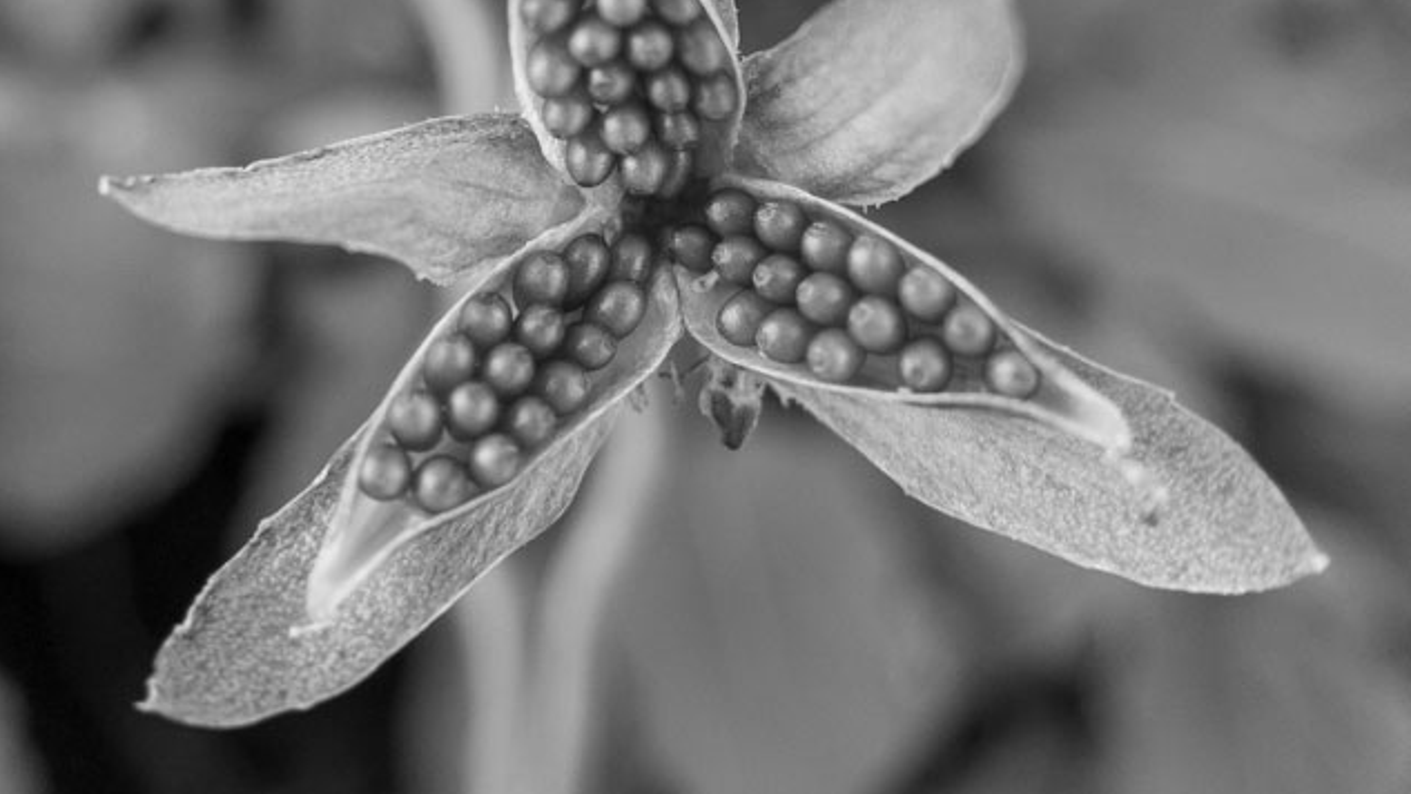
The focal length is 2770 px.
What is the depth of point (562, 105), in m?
0.07
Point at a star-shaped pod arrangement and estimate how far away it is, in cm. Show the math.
Location: (676, 255)
Edges: (123, 201), (1220, 433)
Apparent size = sqrt((1220 - 123)**2 + (433 - 201)**2) = 1121 px
Real size ~ 2.7 cm
Depth = focal length * real size / apparent size = 2770 * 2.7 / 1121 = 6.7 cm
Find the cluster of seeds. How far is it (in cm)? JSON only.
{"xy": [843, 304], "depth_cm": 6.7}
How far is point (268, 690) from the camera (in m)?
0.07
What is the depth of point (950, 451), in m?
0.07
